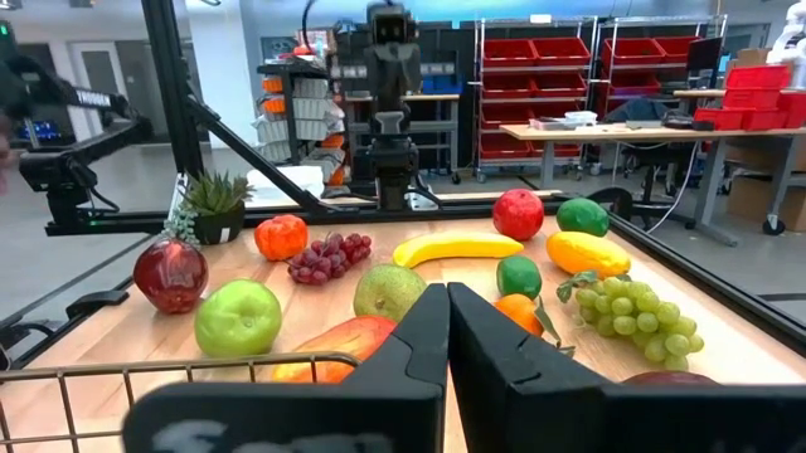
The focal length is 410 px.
The apple at (239, 315) is located 30 cm from the end effector's fingertips.
Distance from the fingertips to the orange fruit: 29 cm.
